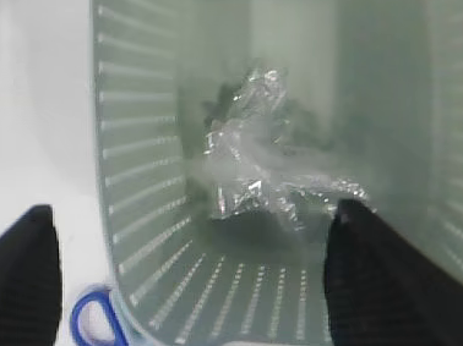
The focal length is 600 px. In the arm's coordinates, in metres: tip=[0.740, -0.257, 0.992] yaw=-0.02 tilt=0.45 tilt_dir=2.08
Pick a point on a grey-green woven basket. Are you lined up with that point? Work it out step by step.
Grey-green woven basket: at (132, 67)
Spot straight below the gripper: (266, 131)
Error right in the image ~ -0.056 m
Error up in the image ~ 0.031 m
Image right, in the arm's axes = (cos(yaw), sin(yaw)) = (cos(-0.02), sin(-0.02)) = (1.000, -0.020)
Image up, in the arm's axes = (-sin(yaw), cos(yaw)) = (0.020, 1.000)
Move = error right * image right + error up * image up = -0.056 * (1.000, -0.020) + 0.031 * (0.020, 1.000) = (-0.055, 0.032) m
New position = tip + move = (0.740, -0.257) + (-0.055, 0.032) = (0.685, -0.225) m
Distance to move = sqrt((-0.055)**2 + 0.032**2) = 0.064 m
Lined up (within 0.02 m)? 0.064 >= 0.02, so no
